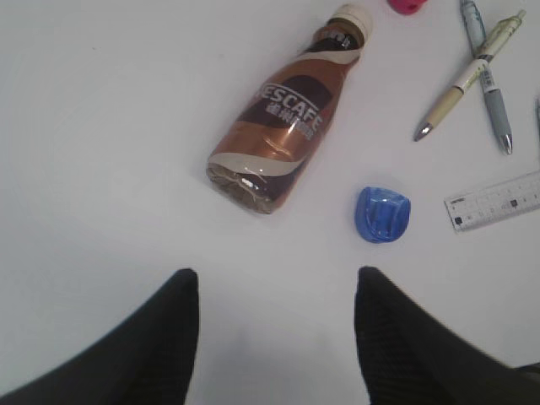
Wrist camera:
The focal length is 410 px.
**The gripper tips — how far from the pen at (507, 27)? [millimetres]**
341mm

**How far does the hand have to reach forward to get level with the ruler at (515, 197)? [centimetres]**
22.0cm

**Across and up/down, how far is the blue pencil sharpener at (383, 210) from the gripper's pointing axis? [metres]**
0.079m to the right, 0.051m down

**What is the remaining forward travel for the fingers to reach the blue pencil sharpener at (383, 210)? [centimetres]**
17.5cm

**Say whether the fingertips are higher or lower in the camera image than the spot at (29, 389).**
higher

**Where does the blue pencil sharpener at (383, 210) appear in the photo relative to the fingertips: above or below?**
above

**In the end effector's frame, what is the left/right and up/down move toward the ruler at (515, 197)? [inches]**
7.8in to the right, 2.3in down

